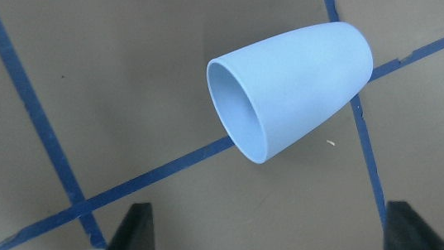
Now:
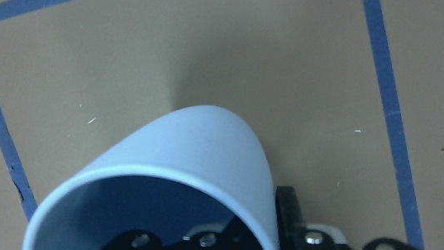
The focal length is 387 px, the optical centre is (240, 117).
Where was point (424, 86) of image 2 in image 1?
[30, 21]
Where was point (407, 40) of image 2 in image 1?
out of view
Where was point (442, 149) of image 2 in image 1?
[65, 77]
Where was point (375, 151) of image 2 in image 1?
out of view
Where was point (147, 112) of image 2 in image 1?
out of view
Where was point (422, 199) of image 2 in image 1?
[60, 126]
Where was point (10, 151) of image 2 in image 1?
out of view
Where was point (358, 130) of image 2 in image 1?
out of view
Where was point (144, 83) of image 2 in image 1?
out of view
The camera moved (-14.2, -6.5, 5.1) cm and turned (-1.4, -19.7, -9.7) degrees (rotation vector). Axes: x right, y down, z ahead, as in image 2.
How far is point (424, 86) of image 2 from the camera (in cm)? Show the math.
In image 1: (30, 21)
Lens distortion: small
Without the rotation = (30, 21) rotated by (1.4, 19.7, 9.7) degrees = (196, 1)
Disparity in x = 196 - 424 = -228 px
Pixels from centre = 196 - 240 = -44 px
Depth = (focal length * move right - pixels from centre * move ahead) / disparity = (387 * (-14.2) - (-44) * 5.1) / (-228) = (-5495.4 - (-224.4)) / (-228) = -5271 / (-228) = 23.1 cm
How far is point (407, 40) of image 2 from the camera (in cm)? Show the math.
In image 1: out of view, so can't triangulate
Depth by eye: about 22.5 cm
